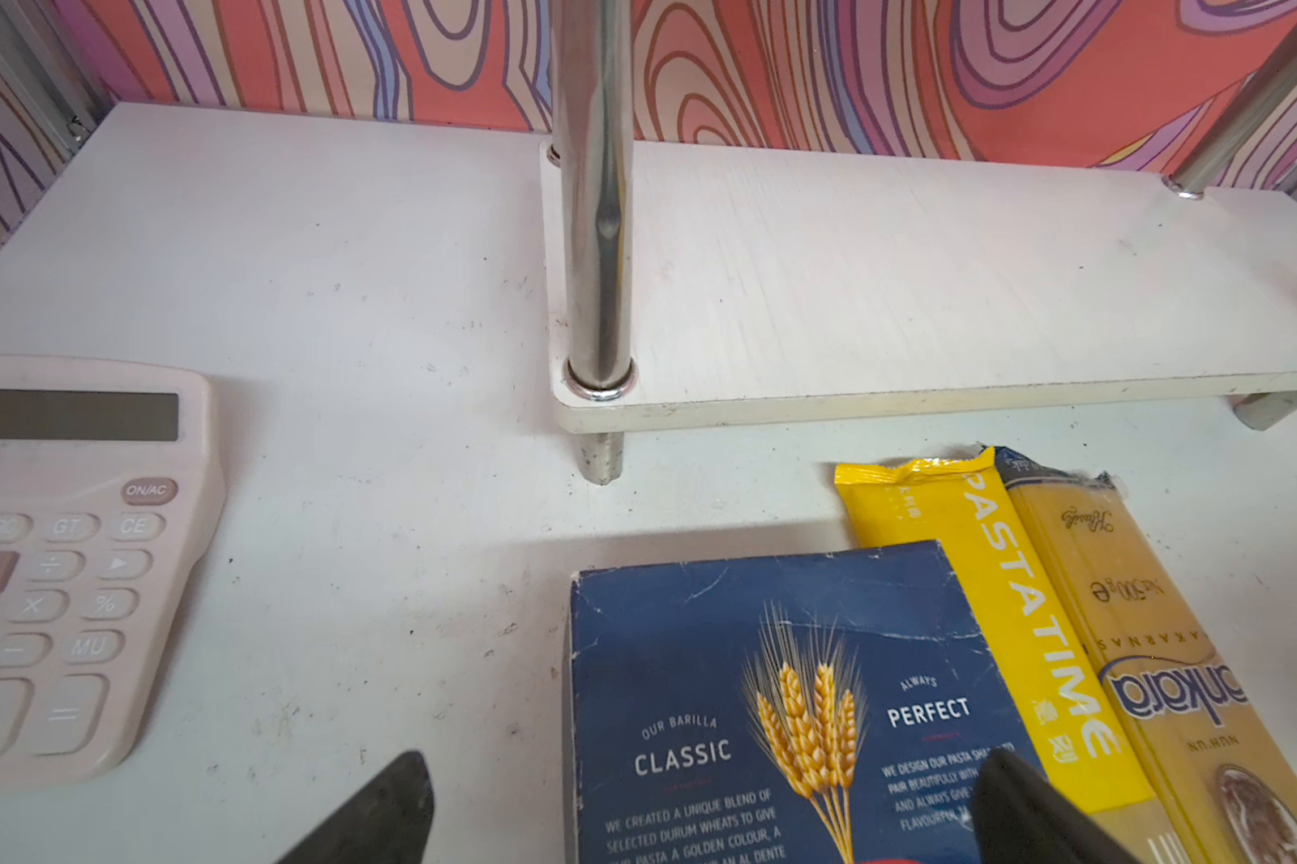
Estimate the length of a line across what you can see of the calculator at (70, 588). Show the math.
True size ≈ 15.1 cm
Endpoints: (70, 358), (70, 782)
Apparent size = 782 - 358 = 424 px
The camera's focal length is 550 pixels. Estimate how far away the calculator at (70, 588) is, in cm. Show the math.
Depth = focal length · true size / apparent size = 550 · 15.1 / 424 = 19.6 cm
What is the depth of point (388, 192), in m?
0.377
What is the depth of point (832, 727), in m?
0.164
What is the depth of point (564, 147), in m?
0.156
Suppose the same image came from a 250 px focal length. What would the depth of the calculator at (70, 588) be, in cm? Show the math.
Depth = focal length · true size / apparent size = 250 · 15.1 / 424 = 8.9 cm
